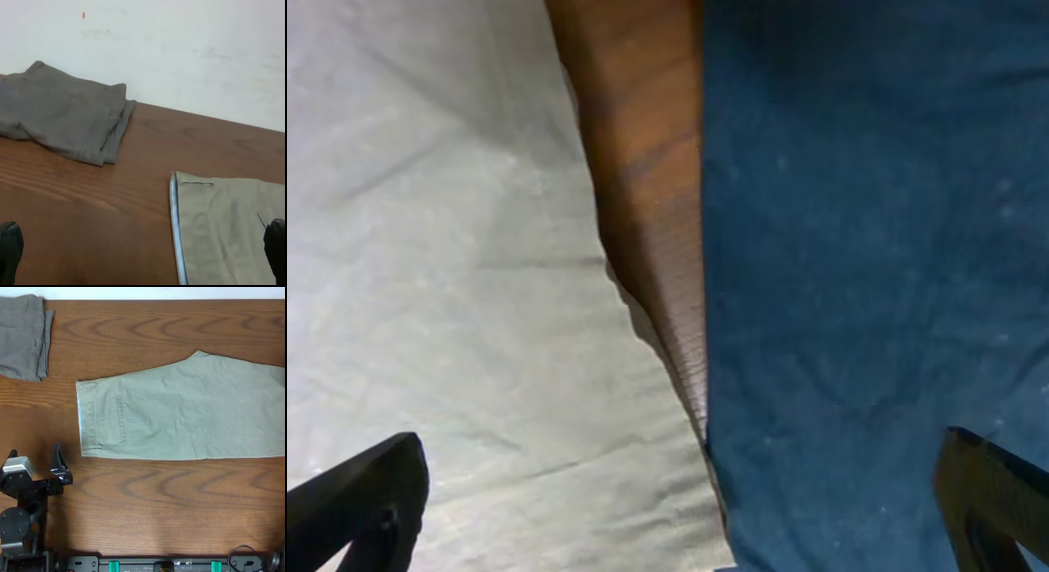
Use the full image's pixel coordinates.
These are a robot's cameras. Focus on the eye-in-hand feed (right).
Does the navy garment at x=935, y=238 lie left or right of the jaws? Right
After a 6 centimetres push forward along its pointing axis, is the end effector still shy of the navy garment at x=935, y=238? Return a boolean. True
